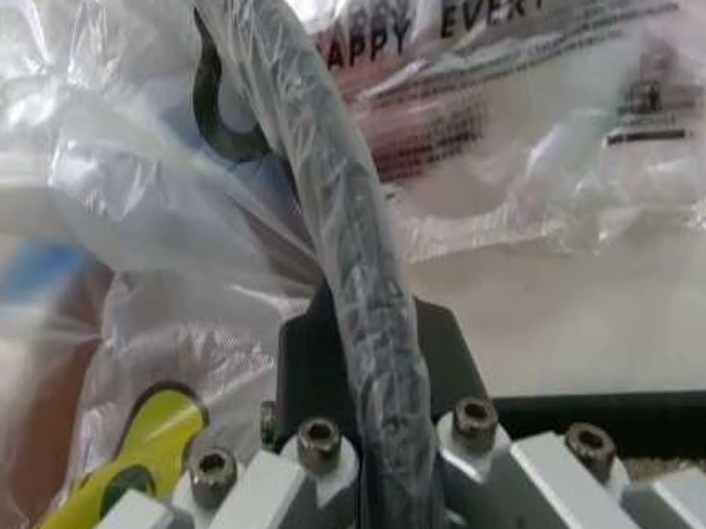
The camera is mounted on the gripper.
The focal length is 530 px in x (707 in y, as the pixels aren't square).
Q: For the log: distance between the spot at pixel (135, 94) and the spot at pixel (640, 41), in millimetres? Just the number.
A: 275
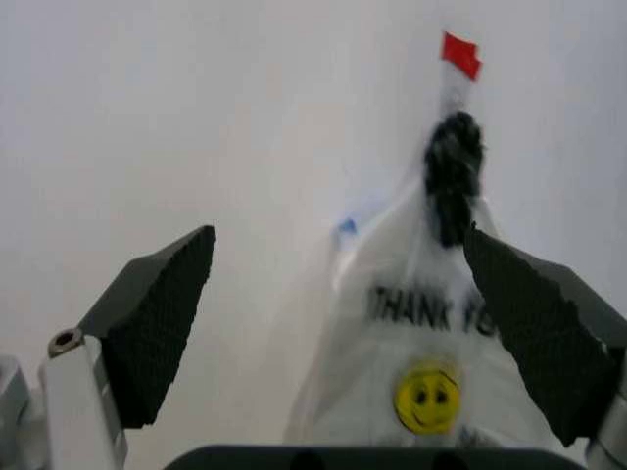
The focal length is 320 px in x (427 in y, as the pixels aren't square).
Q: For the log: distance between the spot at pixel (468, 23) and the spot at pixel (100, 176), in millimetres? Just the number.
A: 446
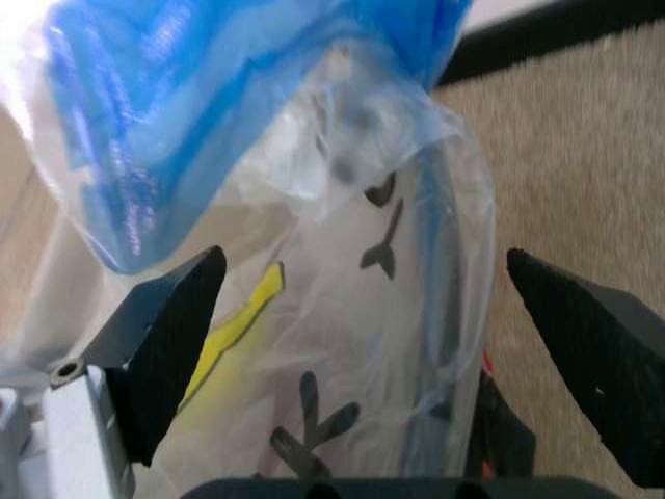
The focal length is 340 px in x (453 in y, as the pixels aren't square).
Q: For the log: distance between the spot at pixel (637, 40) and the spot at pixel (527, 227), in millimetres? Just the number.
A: 169
